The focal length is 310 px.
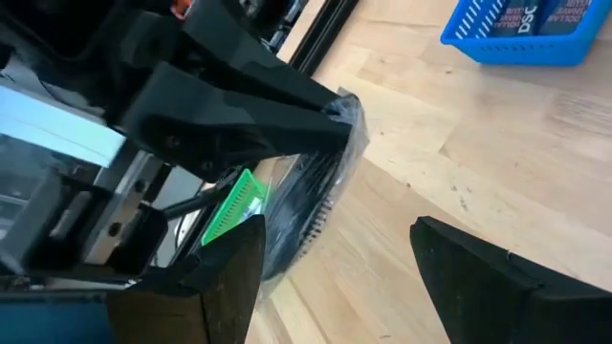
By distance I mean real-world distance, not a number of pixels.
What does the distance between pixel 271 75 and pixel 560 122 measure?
10.24 inches

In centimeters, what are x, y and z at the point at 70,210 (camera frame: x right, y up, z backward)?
(-9.2, -1.4, -11.9)

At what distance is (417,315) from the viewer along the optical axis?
11.10 inches

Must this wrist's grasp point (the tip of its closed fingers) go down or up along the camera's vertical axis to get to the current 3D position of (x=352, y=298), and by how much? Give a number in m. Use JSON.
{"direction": "down", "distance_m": 0.118}

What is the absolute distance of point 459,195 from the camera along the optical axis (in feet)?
0.960

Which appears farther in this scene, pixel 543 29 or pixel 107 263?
pixel 543 29

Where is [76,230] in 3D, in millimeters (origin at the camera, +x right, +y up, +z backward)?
(-93, -23, -123)

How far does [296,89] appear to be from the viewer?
11.7 centimetres

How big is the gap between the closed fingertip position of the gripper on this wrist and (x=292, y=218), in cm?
3.2

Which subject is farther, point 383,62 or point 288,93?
point 383,62

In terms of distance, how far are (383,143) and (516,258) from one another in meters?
0.320

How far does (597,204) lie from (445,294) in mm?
216

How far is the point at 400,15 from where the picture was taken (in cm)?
44.4

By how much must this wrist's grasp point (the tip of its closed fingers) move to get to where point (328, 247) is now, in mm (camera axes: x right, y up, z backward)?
(16, -73, -281)

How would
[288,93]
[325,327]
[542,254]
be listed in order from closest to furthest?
[288,93]
[542,254]
[325,327]

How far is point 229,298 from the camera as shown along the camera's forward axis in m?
0.072

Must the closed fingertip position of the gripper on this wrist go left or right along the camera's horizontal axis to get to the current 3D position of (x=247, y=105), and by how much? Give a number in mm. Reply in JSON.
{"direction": "left", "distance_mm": 33}

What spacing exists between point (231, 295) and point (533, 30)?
353 mm

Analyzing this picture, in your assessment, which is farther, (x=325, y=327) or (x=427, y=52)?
(x=427, y=52)

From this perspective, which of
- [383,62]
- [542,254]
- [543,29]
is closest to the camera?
[542,254]

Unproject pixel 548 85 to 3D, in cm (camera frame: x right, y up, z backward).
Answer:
(21.2, 7.8, -26.9)

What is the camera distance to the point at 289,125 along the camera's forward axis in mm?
112

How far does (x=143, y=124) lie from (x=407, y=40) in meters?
0.398

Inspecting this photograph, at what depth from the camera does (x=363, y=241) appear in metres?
0.354

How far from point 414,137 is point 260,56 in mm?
270

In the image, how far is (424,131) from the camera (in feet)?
1.136

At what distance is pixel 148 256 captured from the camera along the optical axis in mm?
149
